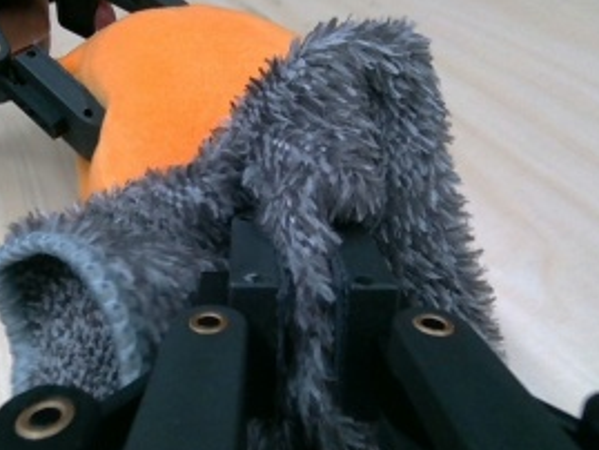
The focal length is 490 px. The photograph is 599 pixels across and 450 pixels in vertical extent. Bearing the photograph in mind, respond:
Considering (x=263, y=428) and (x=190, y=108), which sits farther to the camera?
(x=190, y=108)

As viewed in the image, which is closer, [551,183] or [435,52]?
[551,183]

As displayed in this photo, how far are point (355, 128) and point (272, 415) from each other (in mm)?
54

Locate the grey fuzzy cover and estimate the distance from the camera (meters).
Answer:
[330, 154], 0.090 meters

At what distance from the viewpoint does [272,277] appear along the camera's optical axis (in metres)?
0.08

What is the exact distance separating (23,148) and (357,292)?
0.29 m

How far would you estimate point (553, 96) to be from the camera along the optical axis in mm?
289

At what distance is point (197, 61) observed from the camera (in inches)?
5.55

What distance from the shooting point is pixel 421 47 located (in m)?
0.10

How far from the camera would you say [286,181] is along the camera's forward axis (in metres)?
0.09

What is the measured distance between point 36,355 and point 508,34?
346 millimetres

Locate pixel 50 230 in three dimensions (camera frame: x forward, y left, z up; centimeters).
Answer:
(9.0, 4.9, -0.1)

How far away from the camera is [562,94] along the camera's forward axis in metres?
0.29

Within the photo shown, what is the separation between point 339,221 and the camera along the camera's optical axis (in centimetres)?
9.2

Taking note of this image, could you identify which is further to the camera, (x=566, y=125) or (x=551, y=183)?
(x=566, y=125)

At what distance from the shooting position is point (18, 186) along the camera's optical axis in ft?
0.88

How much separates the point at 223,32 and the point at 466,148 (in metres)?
0.16

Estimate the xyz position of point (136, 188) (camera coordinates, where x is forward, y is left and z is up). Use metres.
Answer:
(0.100, 0.035, 0.008)
